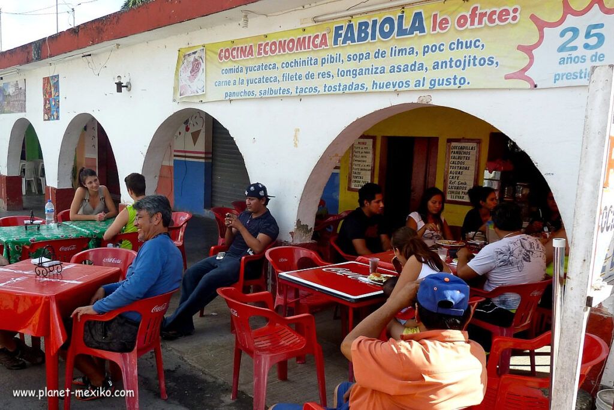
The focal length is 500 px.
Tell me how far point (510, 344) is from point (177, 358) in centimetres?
266

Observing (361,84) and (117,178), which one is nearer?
(361,84)

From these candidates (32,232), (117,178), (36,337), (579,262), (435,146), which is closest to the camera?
(579,262)

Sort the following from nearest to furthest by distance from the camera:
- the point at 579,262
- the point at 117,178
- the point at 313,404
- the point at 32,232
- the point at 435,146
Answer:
the point at 579,262
the point at 313,404
the point at 32,232
the point at 435,146
the point at 117,178

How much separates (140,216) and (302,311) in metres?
1.54

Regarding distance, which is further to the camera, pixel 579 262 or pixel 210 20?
pixel 210 20

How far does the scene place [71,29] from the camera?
8016 mm

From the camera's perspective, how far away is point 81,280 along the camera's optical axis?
11.5 ft

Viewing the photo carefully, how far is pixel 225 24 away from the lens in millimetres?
5945

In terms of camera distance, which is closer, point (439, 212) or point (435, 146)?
point (439, 212)

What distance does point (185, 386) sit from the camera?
3732mm

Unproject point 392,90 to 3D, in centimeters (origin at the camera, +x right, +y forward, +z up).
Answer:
(72, 425, 96)

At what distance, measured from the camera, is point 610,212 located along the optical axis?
169cm

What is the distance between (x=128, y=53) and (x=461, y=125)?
4978mm

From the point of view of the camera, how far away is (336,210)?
857cm

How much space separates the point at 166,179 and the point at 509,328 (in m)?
10.3

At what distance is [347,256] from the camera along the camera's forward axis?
503 centimetres

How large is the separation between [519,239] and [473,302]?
67cm

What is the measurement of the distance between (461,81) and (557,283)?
2510mm

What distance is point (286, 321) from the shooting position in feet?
10.7

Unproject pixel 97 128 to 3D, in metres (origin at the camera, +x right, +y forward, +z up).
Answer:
(-5.96, 14.36, 2.18)

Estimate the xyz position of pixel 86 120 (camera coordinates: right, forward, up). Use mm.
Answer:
(-4053, 9281, 1555)

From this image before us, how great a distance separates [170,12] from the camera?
5961 millimetres
